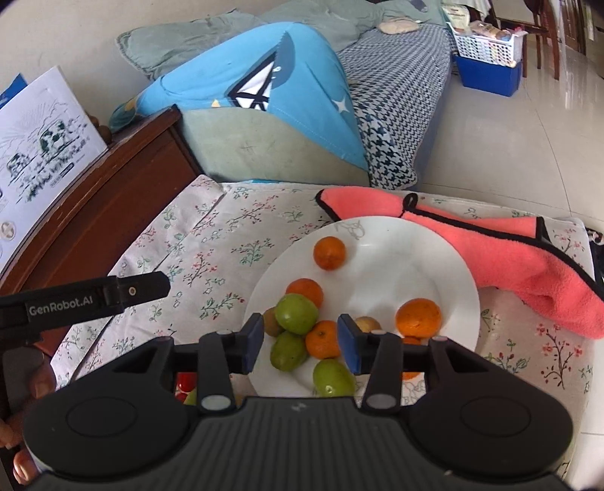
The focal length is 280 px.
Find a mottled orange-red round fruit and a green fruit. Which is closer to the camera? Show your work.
Mottled orange-red round fruit: at (330, 249), depth ≈ 25.0 cm
Green fruit: at (296, 314), depth ≈ 20.3 cm
Compare the depths: 20.3 < 25.0
Answer: green fruit
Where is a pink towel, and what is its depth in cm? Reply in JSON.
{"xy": [504, 253], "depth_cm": 17.3}
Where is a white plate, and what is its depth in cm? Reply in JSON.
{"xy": [397, 261], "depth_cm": 24.1}
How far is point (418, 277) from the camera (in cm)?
22.3
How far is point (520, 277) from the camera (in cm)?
17.2
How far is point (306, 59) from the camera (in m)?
0.265
